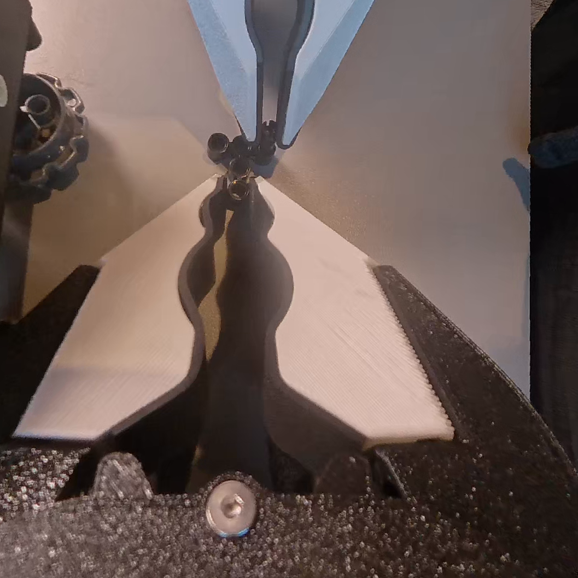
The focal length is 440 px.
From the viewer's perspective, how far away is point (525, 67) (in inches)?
7.21

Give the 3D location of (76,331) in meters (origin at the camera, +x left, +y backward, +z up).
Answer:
(0.039, -0.079, -0.007)

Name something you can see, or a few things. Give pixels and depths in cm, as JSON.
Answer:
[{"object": "dark toothed gear wheel", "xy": [49, 141], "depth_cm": 11.9}]

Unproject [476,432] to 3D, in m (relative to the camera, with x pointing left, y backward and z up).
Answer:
(-0.027, -0.071, -0.020)

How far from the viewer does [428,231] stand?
16.5 cm

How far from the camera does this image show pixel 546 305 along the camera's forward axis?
168mm

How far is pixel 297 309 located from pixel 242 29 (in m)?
0.078

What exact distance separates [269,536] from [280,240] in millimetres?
64

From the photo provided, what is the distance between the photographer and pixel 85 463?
6.2 cm

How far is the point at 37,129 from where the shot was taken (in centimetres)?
12.7

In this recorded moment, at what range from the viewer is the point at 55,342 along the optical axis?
0.076 meters

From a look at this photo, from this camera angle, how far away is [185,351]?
0.077 metres

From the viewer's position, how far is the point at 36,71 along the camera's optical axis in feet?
0.453
